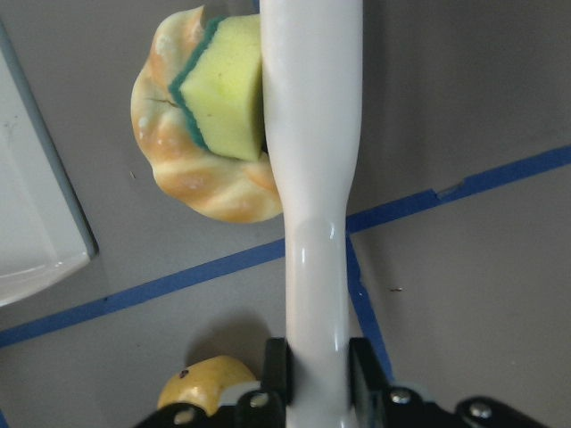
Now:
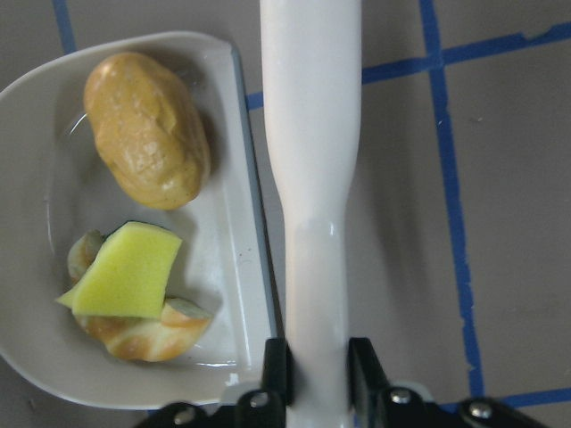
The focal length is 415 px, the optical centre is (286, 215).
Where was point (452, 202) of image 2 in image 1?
hidden
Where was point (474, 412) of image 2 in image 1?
on the gripper
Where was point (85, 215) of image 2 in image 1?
out of view
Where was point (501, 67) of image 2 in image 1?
[415, 229]
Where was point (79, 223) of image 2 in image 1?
out of view
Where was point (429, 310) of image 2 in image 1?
out of view
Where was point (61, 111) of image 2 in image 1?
out of view
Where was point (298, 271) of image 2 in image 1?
moved
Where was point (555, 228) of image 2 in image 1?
[503, 393]
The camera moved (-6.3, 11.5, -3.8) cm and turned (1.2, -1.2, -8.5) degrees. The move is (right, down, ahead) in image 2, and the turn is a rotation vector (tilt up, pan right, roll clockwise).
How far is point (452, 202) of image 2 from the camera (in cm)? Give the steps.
Match in image 1: hidden, so can't triangulate
Depth by eye ≈ 27.4 cm
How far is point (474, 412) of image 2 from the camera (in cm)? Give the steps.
Match in image 1: it moves with the camera, so can't triangulate
Depth by eye ≈ 10.4 cm
